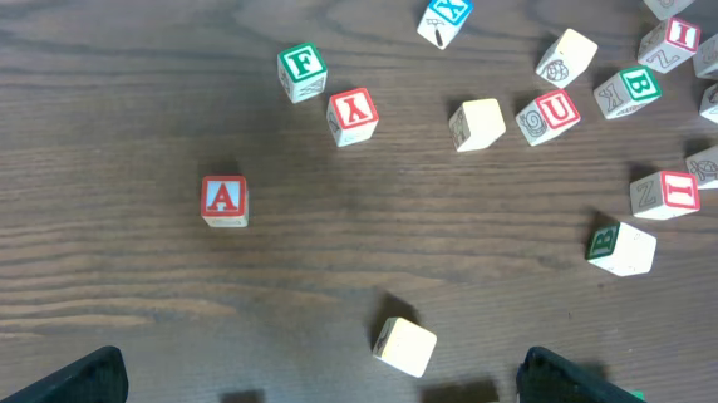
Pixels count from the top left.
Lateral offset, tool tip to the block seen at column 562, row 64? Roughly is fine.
right: 208 mm
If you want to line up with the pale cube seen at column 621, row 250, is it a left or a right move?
right
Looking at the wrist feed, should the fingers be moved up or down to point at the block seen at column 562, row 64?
up
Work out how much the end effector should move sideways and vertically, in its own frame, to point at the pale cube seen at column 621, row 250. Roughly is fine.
right: 226 mm / down: 77 mm
